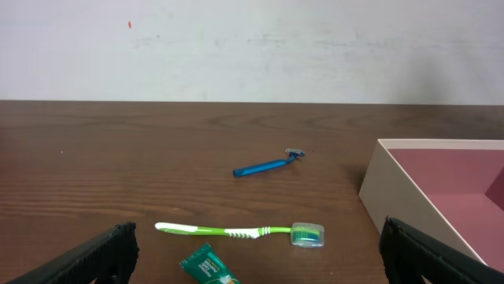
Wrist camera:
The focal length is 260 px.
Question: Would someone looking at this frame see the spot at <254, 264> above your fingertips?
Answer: no

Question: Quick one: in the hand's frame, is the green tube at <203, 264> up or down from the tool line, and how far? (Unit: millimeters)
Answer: 146 mm down

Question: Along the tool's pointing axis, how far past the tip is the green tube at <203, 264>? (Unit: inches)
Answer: ~4.0 in

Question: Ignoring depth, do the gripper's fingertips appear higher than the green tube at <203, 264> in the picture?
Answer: yes

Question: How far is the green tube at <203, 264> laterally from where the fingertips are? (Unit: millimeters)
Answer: 49 mm left

